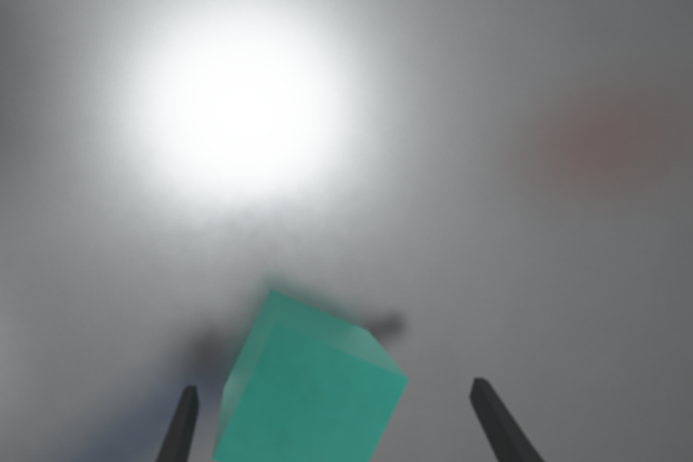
Straight-line range from the fingertips to the block located at (306,400): 1.4 centimetres.
For the TCP to aim directly at pixel (310,198), the required in-plane correction is 0.5 centimetres to the left and 3.5 centimetres up.
For alignment with pixel (692,388), the direction of travel is right.
Along its own axes, the gripper should go toward pixel (27,331) by 8.3 centimetres to the left and 0.5 centimetres up.
To be level with pixel (692,388), the gripper must still advance 2.3 centimetres.
Counting only the direction the gripper points, pixel (310,198) is ahead of the jaw tips by 3.8 centimetres.
